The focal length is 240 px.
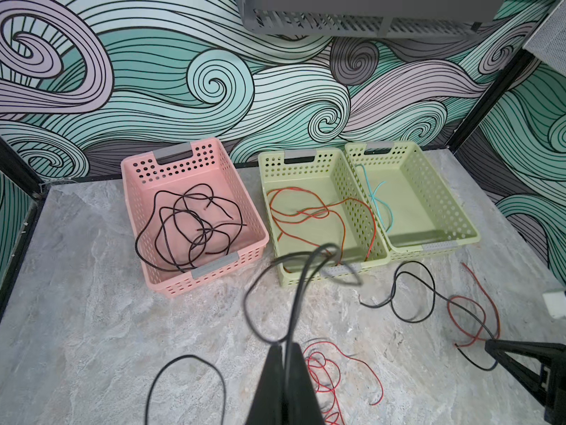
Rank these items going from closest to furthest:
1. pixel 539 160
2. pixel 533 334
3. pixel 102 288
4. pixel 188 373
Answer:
pixel 188 373
pixel 102 288
pixel 533 334
pixel 539 160

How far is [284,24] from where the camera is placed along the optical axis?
1.050 ft

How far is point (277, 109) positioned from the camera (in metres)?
0.593

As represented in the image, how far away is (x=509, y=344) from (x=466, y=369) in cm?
13.7

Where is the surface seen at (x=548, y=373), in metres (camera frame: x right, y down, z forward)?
(0.333, 0.188, 0.291)

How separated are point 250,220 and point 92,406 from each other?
0.367 metres

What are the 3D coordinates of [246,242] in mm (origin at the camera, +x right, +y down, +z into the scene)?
(-80, 61, 515)

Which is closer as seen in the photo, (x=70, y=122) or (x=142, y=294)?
(x=142, y=294)

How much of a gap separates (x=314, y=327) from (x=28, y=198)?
0.701 metres

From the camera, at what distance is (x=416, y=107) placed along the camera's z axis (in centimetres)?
69.3

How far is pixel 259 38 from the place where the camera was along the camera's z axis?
0.472 metres

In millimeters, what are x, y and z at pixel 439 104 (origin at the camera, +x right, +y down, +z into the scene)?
(459, -295, 703)

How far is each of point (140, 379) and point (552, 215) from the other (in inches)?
38.06

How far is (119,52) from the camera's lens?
432mm

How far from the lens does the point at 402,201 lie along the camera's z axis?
24.74 inches

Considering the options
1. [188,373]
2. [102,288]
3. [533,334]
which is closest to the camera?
[188,373]

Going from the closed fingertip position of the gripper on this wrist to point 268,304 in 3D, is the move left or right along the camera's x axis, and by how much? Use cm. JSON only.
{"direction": "left", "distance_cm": 2.8}

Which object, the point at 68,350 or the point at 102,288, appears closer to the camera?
the point at 68,350

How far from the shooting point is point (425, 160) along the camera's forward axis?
2.015 feet

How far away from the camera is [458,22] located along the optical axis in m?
0.380

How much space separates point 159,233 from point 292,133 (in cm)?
40.4

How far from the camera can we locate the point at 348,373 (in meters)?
0.400

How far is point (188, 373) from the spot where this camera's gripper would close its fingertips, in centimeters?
37.5

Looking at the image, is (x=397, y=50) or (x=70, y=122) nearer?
(x=70, y=122)

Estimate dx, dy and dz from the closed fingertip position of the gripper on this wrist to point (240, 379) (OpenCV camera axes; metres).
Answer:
(-0.068, 0.200, 0.288)

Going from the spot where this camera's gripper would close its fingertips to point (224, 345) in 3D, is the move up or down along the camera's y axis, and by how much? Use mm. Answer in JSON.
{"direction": "down", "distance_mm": 161}

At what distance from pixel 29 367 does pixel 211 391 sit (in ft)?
0.918
